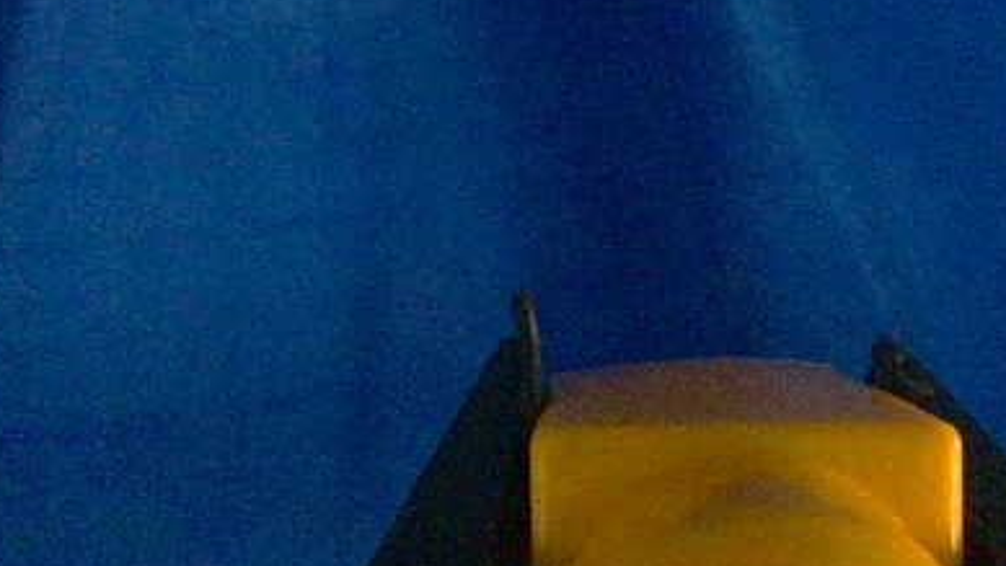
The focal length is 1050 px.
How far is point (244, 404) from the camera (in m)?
0.320
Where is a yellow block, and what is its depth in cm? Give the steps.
Position in the image: (751, 518)
Opposite edges: (534, 551), (958, 551)
Apparent size = 958 - 534 = 424 px
True size ~ 3.0 cm
Depth = focal length * true size / apparent size = 1050 * 3.0 / 424 = 7.4 cm
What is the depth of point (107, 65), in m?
0.391
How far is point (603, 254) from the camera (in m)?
0.358
